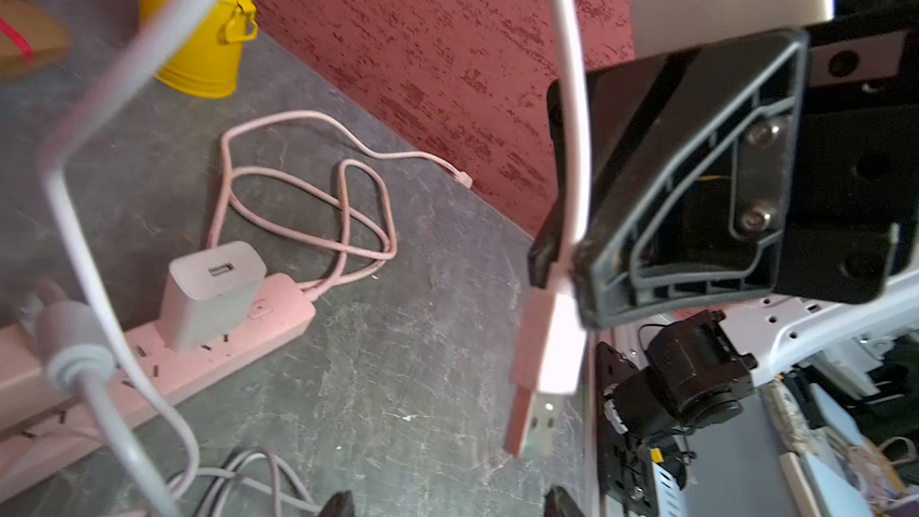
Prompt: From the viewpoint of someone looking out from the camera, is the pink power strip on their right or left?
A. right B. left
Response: B.

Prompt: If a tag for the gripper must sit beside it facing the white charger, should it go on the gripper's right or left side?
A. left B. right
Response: A.

